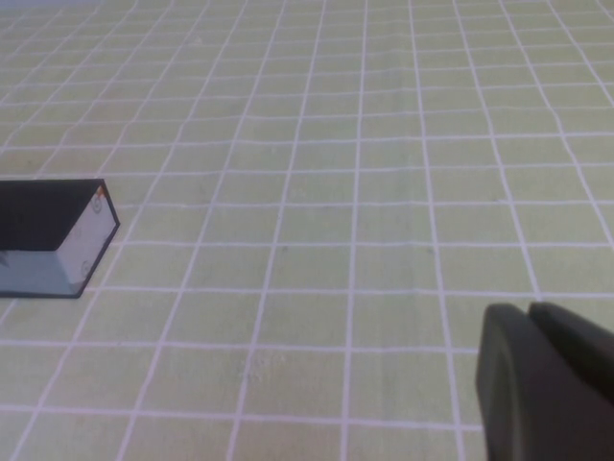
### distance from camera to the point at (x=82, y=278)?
The depth is 33.4 cm.

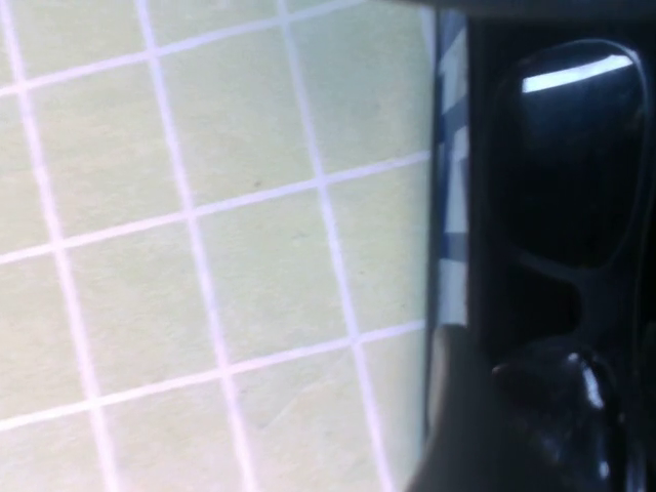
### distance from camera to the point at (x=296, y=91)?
The depth is 17.9 cm.

